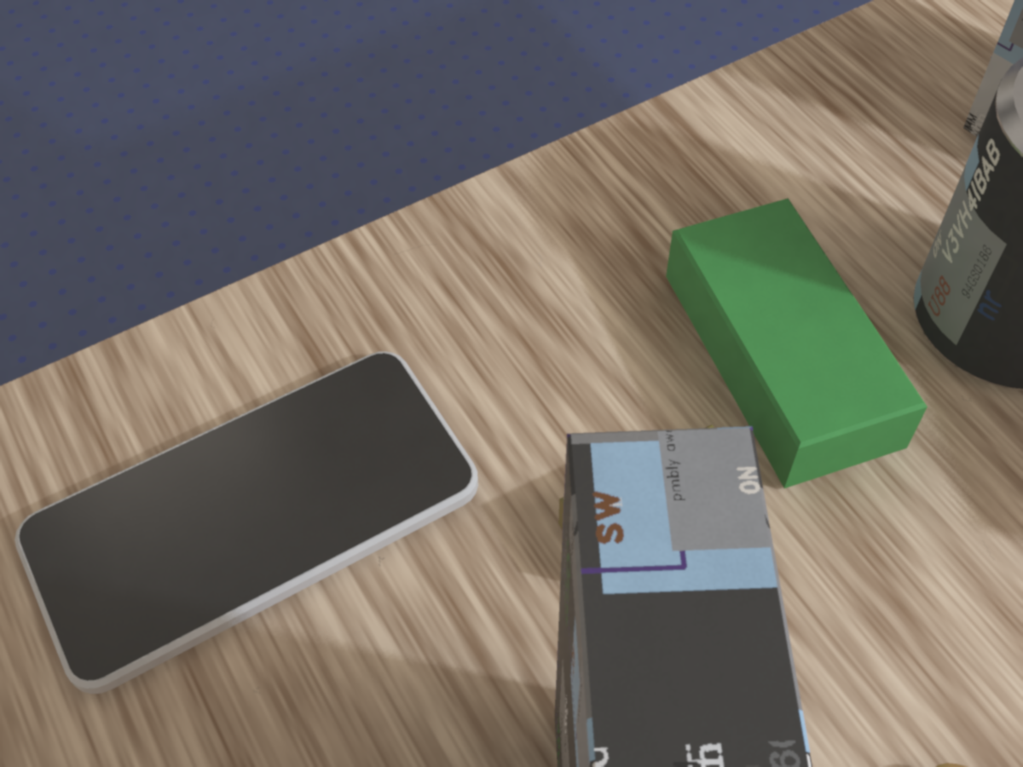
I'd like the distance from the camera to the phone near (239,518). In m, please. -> Around 0.412 meters
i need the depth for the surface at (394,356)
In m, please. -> Around 0.450 meters
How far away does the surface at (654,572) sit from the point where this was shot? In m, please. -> Around 0.219 meters
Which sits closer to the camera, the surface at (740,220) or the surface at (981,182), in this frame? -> The surface at (981,182)
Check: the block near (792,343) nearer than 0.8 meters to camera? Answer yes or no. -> Yes
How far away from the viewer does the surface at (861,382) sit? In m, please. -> Around 0.414 meters
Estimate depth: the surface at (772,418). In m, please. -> Around 0.414 meters
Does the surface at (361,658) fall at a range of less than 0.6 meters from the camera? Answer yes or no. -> Yes
